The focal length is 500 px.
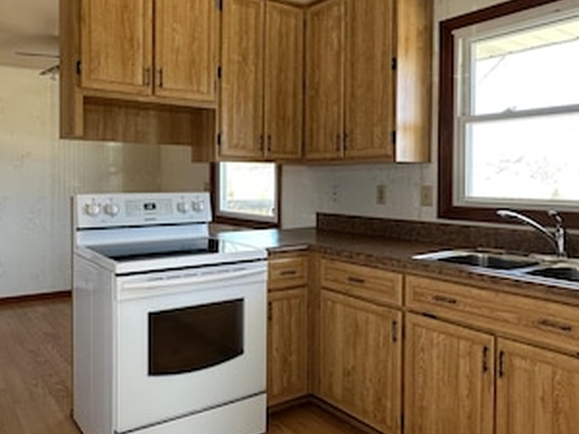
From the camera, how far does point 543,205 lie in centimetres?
248

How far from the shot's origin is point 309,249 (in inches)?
107

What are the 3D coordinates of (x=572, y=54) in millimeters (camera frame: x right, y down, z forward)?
(1278, -757, 2408)

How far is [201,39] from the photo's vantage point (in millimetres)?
2682

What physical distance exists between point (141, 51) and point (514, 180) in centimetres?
199

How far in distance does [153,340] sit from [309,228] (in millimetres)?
1600

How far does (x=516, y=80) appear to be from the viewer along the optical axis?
2595 millimetres

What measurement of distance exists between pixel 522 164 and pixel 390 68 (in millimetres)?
815

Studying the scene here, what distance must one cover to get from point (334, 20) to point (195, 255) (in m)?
1.72

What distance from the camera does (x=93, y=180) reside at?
5.07m

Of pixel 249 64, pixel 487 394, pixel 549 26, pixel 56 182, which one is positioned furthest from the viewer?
pixel 56 182

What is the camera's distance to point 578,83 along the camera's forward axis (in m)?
2.38

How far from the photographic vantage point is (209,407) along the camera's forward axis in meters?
2.32

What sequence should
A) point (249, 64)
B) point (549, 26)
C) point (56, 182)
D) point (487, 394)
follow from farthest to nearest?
point (56, 182)
point (249, 64)
point (549, 26)
point (487, 394)

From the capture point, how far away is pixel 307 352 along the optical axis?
280 centimetres

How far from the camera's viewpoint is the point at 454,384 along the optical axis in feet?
7.05

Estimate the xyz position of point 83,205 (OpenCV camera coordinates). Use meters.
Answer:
(-1.04, -0.06, 2.37)

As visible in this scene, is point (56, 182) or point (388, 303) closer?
point (388, 303)

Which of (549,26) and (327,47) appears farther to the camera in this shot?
(327,47)

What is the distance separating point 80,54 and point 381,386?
2124 mm

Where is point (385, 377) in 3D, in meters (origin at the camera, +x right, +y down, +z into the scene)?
(0.42, 0.74, 2.41)

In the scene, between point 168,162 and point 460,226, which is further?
point 168,162

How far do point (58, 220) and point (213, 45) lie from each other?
10.0 feet
